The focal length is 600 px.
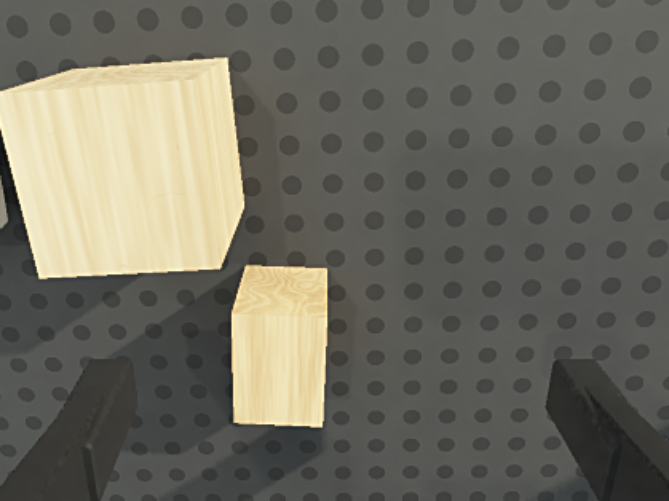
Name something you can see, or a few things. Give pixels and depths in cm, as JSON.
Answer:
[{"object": "block", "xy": [280, 347], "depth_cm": 14.0}, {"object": "cube", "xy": [125, 166], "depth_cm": 11.0}]

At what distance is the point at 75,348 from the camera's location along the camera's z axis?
0.556ft

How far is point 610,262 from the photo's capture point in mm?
160

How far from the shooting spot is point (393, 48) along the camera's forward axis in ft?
0.451

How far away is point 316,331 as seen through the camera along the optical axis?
5.43 inches

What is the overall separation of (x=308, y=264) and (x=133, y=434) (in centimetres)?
7.9

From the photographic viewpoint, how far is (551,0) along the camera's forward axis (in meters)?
0.134

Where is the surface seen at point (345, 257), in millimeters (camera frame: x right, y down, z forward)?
(3, 2, 159)

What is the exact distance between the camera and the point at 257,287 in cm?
14.8

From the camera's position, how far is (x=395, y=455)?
186 millimetres

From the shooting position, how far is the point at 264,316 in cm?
13.6

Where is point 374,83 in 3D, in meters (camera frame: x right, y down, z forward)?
(0.009, -0.040, 0.141)
